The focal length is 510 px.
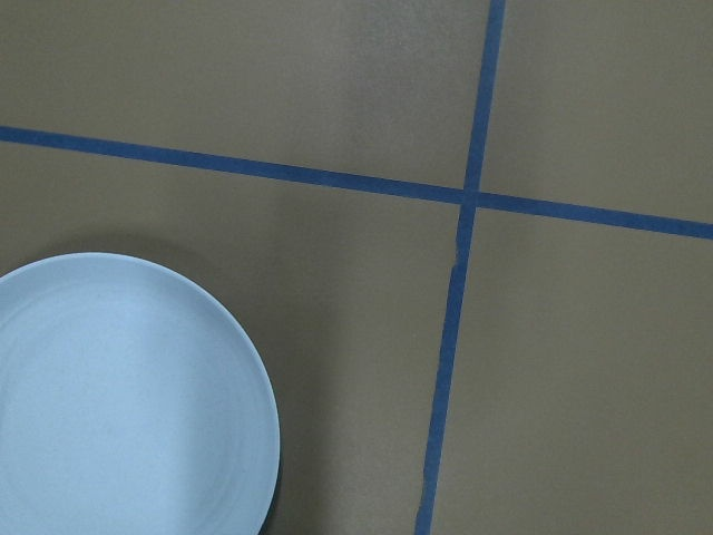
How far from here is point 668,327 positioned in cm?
33.1

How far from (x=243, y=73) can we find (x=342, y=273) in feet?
0.480

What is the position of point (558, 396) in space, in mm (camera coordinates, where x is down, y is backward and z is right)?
(84, -332, 129)

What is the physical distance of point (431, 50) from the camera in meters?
0.336

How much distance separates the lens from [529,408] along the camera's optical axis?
332 millimetres

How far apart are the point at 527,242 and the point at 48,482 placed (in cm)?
34.2

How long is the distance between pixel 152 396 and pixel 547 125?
1.012ft

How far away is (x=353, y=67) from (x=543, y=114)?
12.7 centimetres

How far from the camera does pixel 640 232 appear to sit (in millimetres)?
332

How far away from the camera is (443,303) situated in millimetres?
333

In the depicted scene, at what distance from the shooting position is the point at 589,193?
1.093 feet

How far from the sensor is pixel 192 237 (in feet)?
1.105

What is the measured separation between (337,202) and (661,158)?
21.2 centimetres

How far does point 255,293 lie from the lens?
1.102 feet

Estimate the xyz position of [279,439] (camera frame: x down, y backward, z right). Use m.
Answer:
(0.103, -0.306, -0.047)

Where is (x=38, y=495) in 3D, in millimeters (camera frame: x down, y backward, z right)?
(145, -324, -202)

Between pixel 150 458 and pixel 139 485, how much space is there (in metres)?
0.018

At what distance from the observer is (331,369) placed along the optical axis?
33.4 cm
